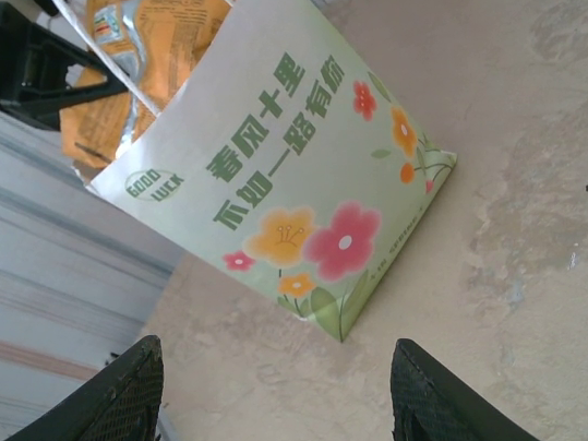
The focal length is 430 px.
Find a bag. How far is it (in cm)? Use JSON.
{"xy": [283, 167], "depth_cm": 28.7}
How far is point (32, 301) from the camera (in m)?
0.700
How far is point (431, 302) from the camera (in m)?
0.350
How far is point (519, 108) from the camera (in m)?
0.373
